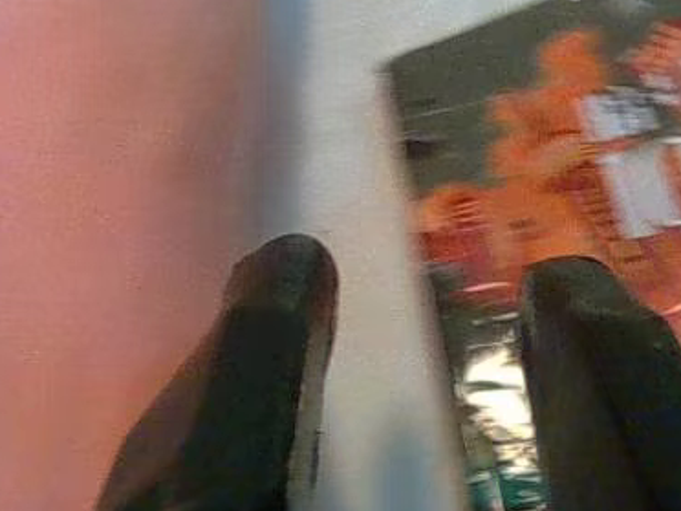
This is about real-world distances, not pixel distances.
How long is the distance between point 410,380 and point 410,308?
18 mm

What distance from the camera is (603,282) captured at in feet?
0.284

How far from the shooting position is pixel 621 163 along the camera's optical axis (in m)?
0.190

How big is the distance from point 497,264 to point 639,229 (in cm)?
3.6

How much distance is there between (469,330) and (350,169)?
0.199 feet

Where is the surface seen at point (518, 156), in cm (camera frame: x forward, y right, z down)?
(20.1, 4.9, -2.7)

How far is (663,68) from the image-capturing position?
7.81 inches

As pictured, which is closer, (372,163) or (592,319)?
(592,319)

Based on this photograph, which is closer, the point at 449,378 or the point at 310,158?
the point at 449,378

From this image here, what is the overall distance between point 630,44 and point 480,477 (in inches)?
4.96

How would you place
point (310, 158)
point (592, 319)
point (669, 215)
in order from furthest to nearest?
point (310, 158) > point (669, 215) > point (592, 319)

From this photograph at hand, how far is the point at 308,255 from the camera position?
0.310ft

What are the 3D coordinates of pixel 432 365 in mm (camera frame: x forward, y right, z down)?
(184, 23, 27)

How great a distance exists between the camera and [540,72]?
21.1cm

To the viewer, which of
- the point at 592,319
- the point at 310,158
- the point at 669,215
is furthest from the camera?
the point at 310,158

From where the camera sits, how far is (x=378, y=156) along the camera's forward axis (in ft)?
0.708

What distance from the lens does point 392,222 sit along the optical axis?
20.3 cm

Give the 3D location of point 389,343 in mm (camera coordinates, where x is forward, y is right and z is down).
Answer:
(190, 12, 22)

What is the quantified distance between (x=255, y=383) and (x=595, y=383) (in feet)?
0.105

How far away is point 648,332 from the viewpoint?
0.244 ft

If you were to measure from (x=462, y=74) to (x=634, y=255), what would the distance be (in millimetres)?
77

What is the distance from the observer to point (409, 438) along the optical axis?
0.179 metres
